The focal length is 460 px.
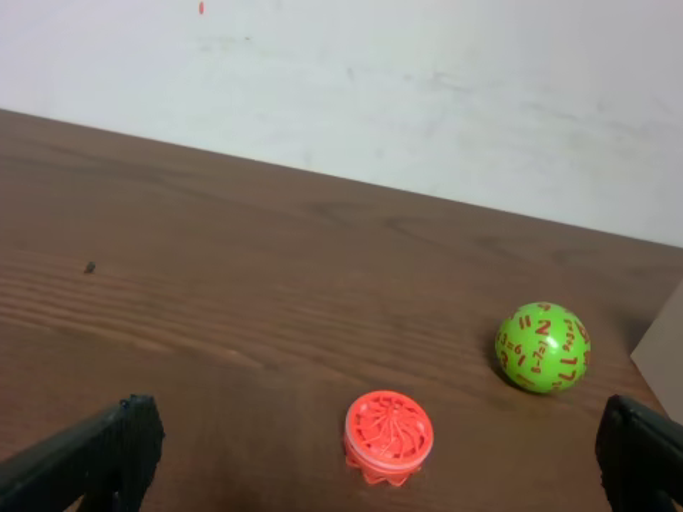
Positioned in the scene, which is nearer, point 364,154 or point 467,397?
point 467,397

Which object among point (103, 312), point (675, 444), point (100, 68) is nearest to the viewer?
point (675, 444)

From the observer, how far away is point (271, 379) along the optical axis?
0.312m

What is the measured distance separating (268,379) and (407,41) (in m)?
0.389

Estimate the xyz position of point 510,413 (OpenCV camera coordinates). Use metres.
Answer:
(0.120, 0.112, 0.320)

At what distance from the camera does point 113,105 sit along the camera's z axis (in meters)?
0.569

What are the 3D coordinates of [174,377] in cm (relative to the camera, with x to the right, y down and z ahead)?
(-10.5, 7.7, 30.0)

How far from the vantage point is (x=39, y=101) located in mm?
574

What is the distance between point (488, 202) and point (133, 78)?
0.458 m

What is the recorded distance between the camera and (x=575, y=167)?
0.566 meters

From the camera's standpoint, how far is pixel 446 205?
59.7 centimetres

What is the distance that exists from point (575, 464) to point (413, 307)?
0.170 m

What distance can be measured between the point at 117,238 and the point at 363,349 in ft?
0.777

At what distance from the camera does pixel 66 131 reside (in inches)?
22.59

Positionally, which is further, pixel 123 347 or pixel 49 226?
pixel 49 226

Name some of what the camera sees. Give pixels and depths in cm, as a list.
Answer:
- green numbered ball (541, 349): 30.7 cm
- orange ridged disc (390, 435): 26.0 cm

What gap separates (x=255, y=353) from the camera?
0.328 metres

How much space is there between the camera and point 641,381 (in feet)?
1.214
